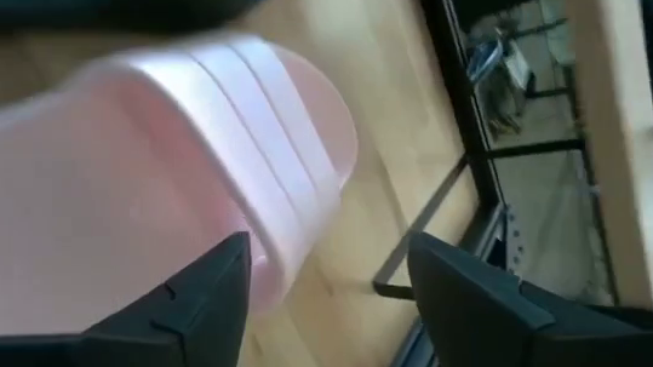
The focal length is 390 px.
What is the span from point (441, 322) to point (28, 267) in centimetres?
12.7

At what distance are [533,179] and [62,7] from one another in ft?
12.00

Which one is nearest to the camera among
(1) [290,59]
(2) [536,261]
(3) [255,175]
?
(3) [255,175]

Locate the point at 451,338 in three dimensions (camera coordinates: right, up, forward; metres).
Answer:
(0.026, -0.033, 0.085)

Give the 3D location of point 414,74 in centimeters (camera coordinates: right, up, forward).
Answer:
(7.4, 9.1, 33.5)

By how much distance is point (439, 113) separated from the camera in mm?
363

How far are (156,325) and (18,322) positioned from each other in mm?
97

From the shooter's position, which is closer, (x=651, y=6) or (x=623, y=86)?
(x=623, y=86)

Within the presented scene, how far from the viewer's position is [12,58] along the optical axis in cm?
12.4

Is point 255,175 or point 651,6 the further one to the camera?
point 651,6

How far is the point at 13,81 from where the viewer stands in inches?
4.87

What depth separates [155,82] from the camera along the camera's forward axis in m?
0.11

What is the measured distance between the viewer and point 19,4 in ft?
0.35

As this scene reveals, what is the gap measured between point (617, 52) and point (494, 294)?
12.2 centimetres

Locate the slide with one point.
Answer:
(159,171)

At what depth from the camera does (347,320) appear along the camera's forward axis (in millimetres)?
245

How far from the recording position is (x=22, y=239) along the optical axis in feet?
0.40

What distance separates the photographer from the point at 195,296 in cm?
6.8
